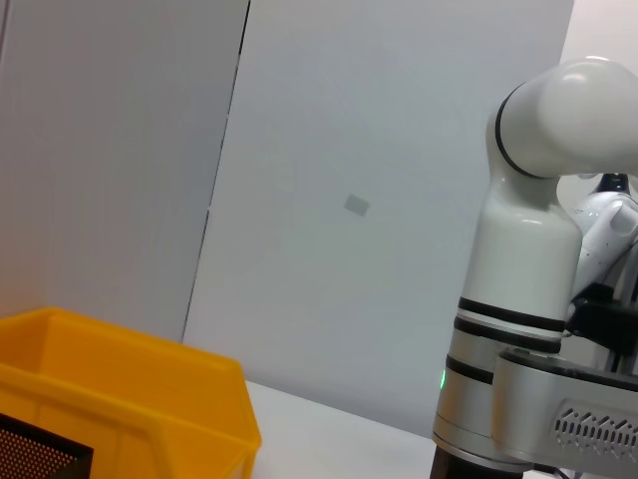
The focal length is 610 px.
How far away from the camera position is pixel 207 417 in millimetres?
514

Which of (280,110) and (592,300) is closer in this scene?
(280,110)

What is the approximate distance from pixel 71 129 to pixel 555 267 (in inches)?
15.87

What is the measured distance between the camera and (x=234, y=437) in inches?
20.01

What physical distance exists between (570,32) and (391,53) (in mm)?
1812

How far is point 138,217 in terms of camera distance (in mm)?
666

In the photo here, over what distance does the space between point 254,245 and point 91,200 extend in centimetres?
29.0

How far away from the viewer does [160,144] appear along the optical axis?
0.677 meters

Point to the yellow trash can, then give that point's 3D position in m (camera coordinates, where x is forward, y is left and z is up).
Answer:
(131, 390), at (0.529, 0.156, -0.129)

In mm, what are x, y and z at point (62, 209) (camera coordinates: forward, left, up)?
(539, 220, 29)

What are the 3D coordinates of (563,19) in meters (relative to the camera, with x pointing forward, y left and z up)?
(0.745, -0.306, 0.271)

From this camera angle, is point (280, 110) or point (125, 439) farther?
point (280, 110)

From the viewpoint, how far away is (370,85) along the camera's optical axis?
2.591 feet

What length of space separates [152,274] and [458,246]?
0.385m

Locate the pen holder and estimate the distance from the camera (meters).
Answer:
[35,454], 0.356 meters

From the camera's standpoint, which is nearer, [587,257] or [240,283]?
[240,283]

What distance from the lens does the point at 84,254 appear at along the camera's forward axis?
1.929ft

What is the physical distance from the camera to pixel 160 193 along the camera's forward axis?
27.68 inches

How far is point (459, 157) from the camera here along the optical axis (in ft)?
2.547
